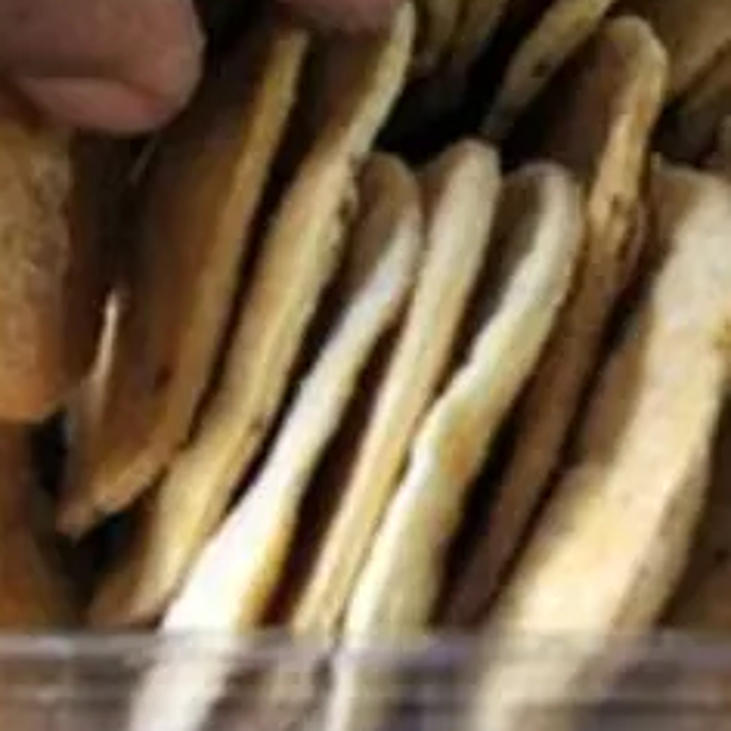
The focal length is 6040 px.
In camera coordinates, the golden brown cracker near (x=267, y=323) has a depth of 36.6 cm.
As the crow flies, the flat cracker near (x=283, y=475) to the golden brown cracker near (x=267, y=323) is 1.0 cm.
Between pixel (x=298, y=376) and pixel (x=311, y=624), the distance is 1.6 cm.
